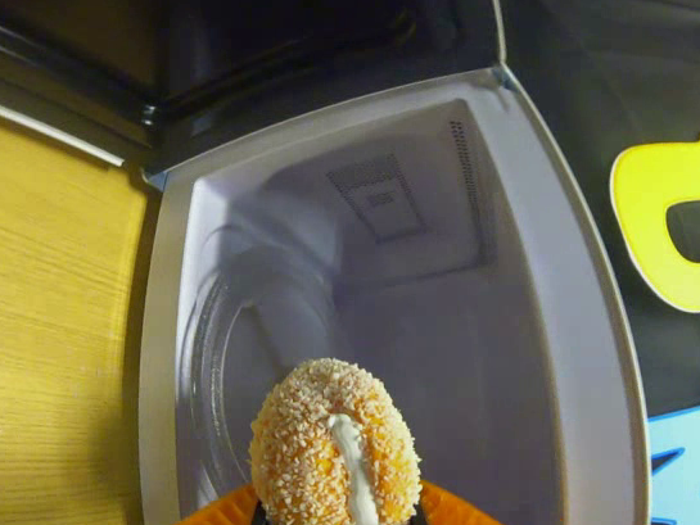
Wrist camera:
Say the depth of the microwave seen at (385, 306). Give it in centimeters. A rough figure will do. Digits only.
41
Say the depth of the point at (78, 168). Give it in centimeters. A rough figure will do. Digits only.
20
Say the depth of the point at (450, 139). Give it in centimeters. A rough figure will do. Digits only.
22
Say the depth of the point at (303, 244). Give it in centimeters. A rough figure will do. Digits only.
33
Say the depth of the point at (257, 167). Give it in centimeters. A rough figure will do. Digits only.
24
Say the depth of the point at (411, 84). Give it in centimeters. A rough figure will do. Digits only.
20
